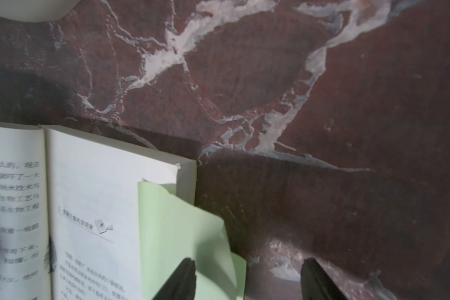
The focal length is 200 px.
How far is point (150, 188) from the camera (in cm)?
12.0
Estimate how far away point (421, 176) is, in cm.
8.6
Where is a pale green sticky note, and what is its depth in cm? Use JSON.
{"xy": [183, 231], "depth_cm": 10.9}
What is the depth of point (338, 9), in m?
0.09
